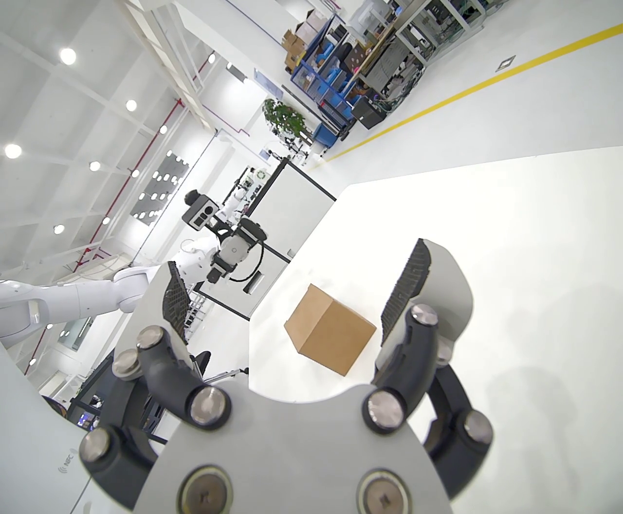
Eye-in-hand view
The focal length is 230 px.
Check whether the distance from the camera to point (x=446, y=130) is below 3 m. -> yes
What distance is there between point (x=75, y=268) and point (x=446, y=130) in metres? -> ~7.10 m
Distance from camera to point (x=360, y=15): does it exceed 6.3 m? -> no
Checking: how far is point (x=102, y=25) from my camera right now in metres? -> ~2.68 m
What's the z-distance of point (x=270, y=107) from the camera in metres? -> ~4.02 m
Which is closer to where the photo was taken from, point (x=228, y=47) or point (x=75, y=268)? -> point (x=228, y=47)
How far is it from point (x=360, y=15) over to point (x=102, y=25) in metres? -> ~3.38 m
